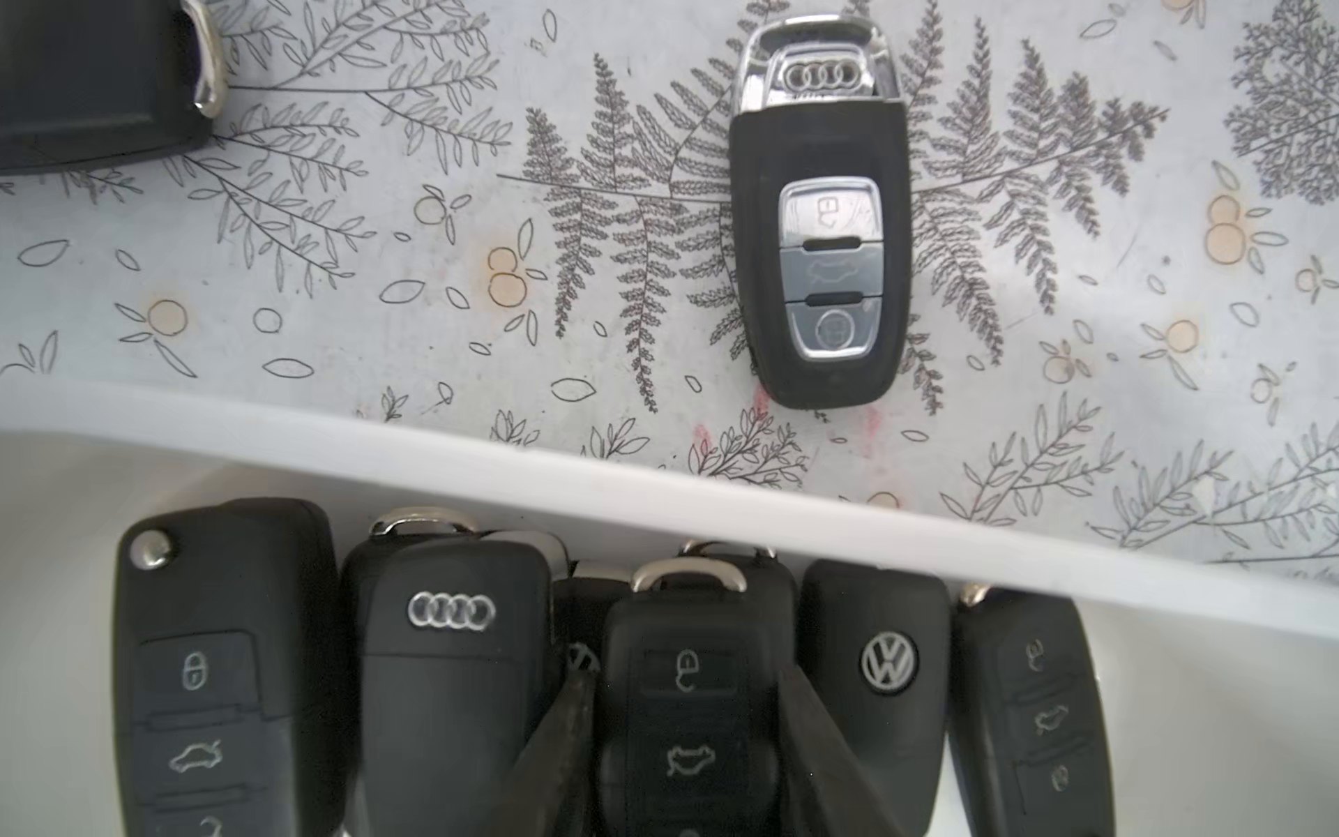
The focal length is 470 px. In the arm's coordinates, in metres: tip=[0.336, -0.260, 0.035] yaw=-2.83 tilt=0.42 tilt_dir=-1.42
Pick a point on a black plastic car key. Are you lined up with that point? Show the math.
Black plastic car key: at (687, 695)
Where the gripper would land: (678, 688)
Gap right in the image: about 0.000 m
Gap up in the image: about 0.007 m
Image right, in the arm's axes = (cos(yaw), sin(yaw)) = (cos(-2.83), sin(-2.83)) = (-0.952, -0.307)
Image up, in the arm's axes = (-sin(yaw), cos(yaw)) = (0.307, -0.952)
Move = gap right * image right + gap up * image up = 0.000 * (-0.952, -0.307) + 0.007 * (0.307, -0.952) = (0.002, -0.007) m
Goal = tip + move = (0.336, -0.260) + (0.002, -0.007) = (0.338, -0.267) m
Distance to move = sqrt(0.002^2 + (-0.007)^2) = 0.007 m
Lined up (within 0.02 m)? 0.007 < 0.02, so yes
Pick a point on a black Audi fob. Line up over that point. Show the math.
Black Audi fob: at (827, 247)
Where the gripper would land: (678, 688)
Gap right in the image: about 0.034 m
Gap up in the image: about 0.085 m
Image right, in the arm's axes = (cos(yaw), sin(yaw)) = (cos(-2.83), sin(-2.83)) = (-0.952, -0.307)
Image up, in the arm's axes = (-sin(yaw), cos(yaw)) = (0.307, -0.952)
Move = gap right * image right + gap up * image up = 0.034 * (-0.952, -0.307) + 0.085 * (0.307, -0.952) = (-0.006, -0.091) m
Goal = tip + move = (0.336, -0.260) + (-0.006, -0.091) = (0.330, -0.351) m
Distance to move = sqrt((-0.006)^2 + (-0.091)^2) = 0.091 m
Lined up before moving (within 0.02 m)? 0.091 >= 0.02, so no
